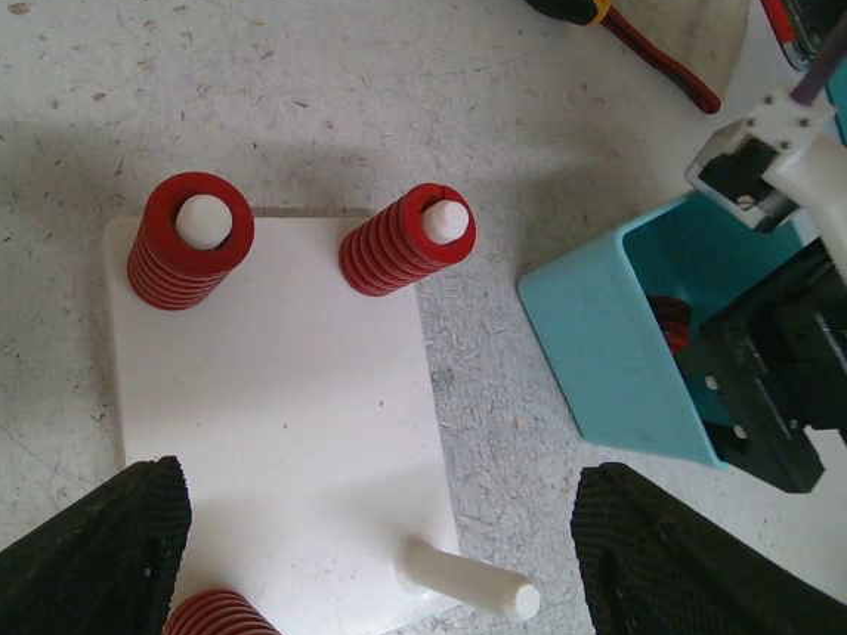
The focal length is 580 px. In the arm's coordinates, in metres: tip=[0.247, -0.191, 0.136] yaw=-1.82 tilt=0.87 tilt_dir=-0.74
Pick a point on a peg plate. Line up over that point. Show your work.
Peg plate: pixel (286, 375)
Spot straight below the gripper: (221, 481)
Offset right in the image ~ 0.020 m
Offset up in the image ~ 0.037 m
Image right, in the arm's axes = (cos(yaw), sin(yaw)) = (cos(-1.82), sin(-1.82)) = (-0.247, -0.969)
Image up, in the arm's axes = (-sin(yaw), cos(yaw)) = (0.969, -0.247)
Move = offset right * image right + offset up * image up = 0.020 * (-0.247, -0.969) + 0.037 * (0.969, -0.247) = (0.031, -0.029) m
New position = tip + move = (0.247, -0.191) + (0.031, -0.029) = (0.278, -0.220) m
Distance to move = sqrt(0.031**2 + (-0.029)**2) = 0.042 m
Lined up already (within 0.02 m)? 0.042 >= 0.02, so no
